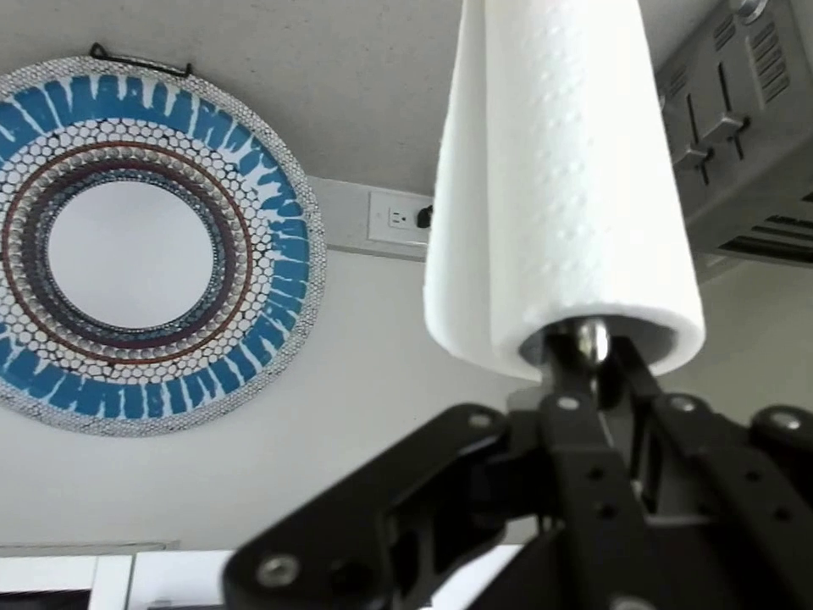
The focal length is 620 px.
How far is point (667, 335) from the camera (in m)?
0.166
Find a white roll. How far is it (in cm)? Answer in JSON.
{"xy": [559, 246], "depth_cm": 16.0}
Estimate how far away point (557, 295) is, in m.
0.154
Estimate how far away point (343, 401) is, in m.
0.838
